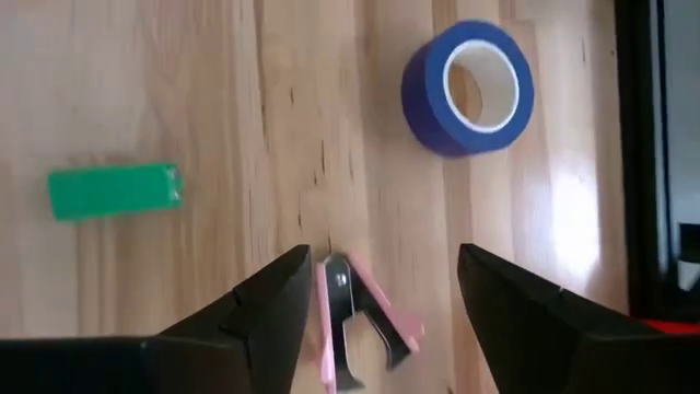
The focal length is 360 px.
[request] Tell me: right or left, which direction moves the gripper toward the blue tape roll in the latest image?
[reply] Right.
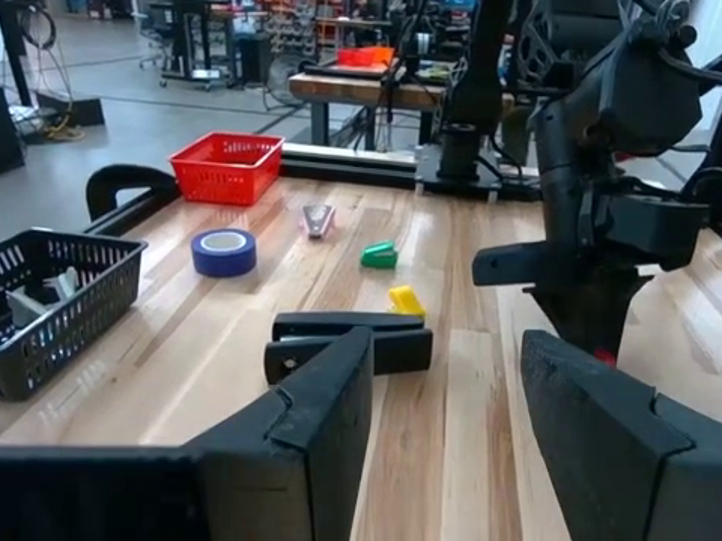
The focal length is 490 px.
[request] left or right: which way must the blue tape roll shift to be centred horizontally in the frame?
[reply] Right.
